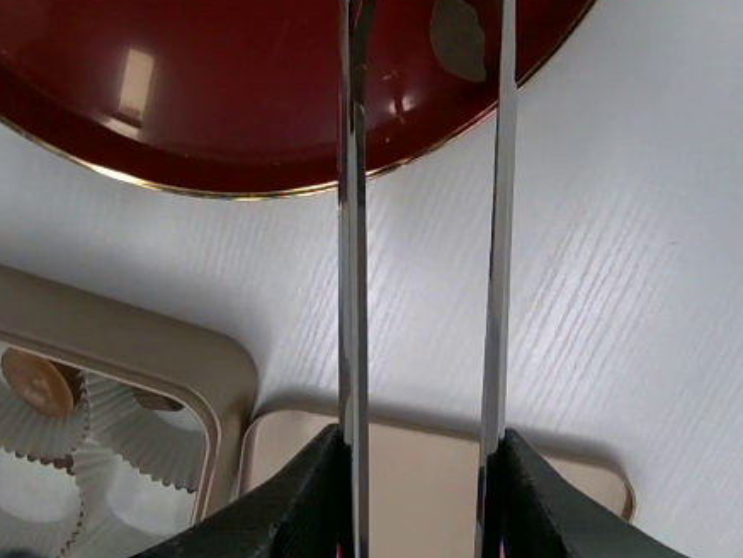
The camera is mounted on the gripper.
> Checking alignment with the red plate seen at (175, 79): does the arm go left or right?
left
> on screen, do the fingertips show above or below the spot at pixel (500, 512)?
above
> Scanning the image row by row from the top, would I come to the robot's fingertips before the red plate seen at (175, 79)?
no
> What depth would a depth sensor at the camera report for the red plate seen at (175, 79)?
25.2 cm
